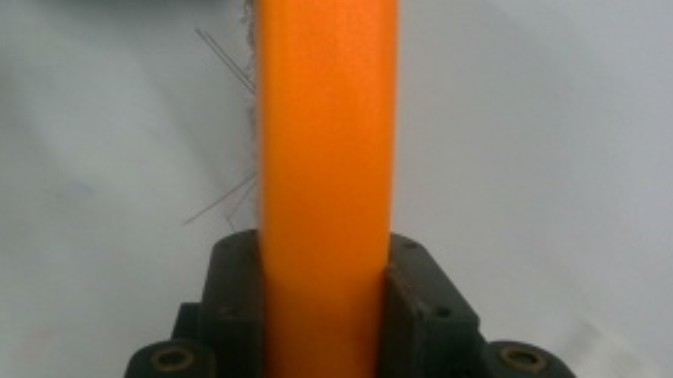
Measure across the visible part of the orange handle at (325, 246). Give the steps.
Physical size ≈ 2.1 cm
Edge pixels: (262, 246), (386, 246)
Size in pixels = 386 - 262 = 124 px
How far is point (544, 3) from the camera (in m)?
0.181
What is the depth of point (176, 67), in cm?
19.5
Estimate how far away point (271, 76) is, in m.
0.083
